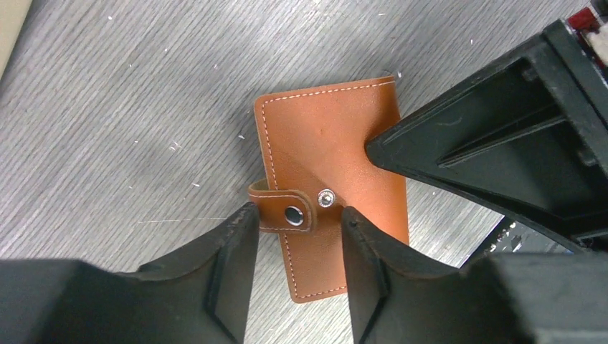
Depth to the spot at pixel x=94, y=239, please. Reply in plain English. Answer: Roughly 15.7 centimetres from the viewpoint.
Depth to the spot at pixel x=447, y=94, please. Reply in plain English. Answer: Roughly 11.0 centimetres from the viewpoint.
Depth to the spot at pixel x=182, y=202, please. Reply in plain English. Answer: Roughly 16.3 centimetres from the viewpoint.
Depth to the spot at pixel x=233, y=271, please. Reply in plain English. Answer: Roughly 9.5 centimetres from the viewpoint.
Depth to the spot at pixel x=429, y=115, please. Reply in plain English. Answer: Roughly 11.8 centimetres from the viewpoint.
Depth to the spot at pixel x=336, y=61, please. Reply in plain English. Answer: Roughly 16.5 centimetres from the viewpoint.
Along the viewing direction, how far away is the spot at pixel x=475, y=21? Reply in plain English. Answer: 17.8 centimetres from the camera.
